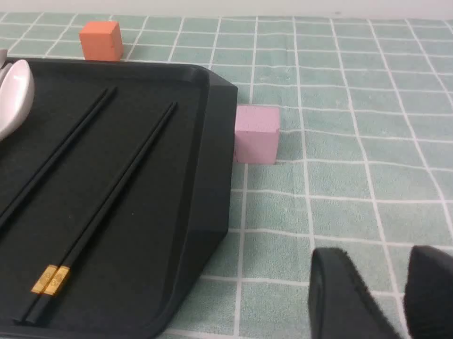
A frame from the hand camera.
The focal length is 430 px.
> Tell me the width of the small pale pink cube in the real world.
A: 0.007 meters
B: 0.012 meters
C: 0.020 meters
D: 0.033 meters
D
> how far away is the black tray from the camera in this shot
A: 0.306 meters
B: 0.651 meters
A
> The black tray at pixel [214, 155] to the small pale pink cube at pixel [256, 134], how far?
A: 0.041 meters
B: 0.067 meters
A
